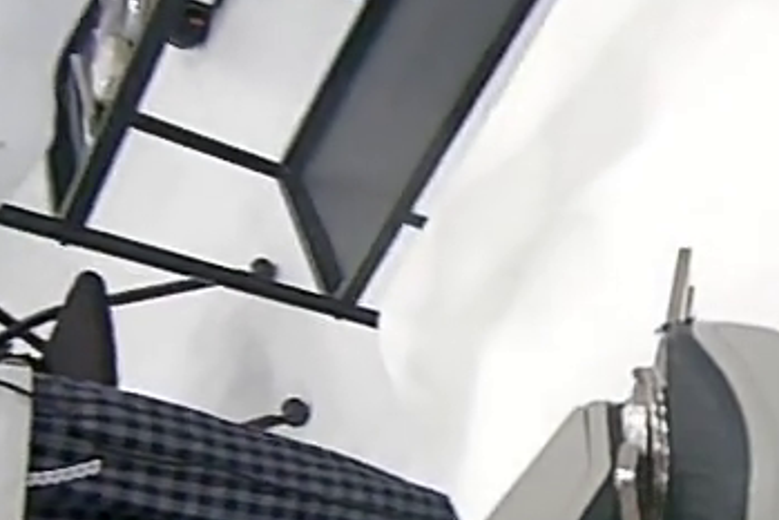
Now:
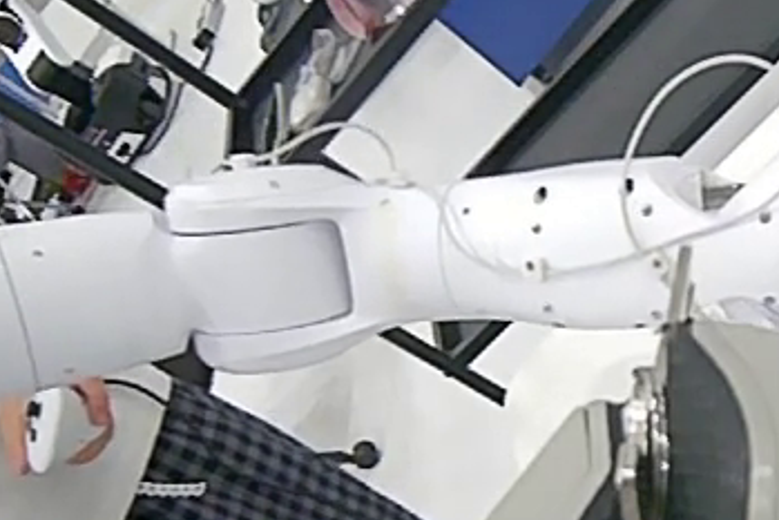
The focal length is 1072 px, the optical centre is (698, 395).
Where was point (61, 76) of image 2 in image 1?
out of view
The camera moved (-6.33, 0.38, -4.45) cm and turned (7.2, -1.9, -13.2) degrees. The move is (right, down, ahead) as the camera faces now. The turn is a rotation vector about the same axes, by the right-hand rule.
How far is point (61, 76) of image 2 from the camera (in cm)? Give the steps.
In image 1: out of view, so can't triangulate
Estimated depth ≈ 464.1 cm
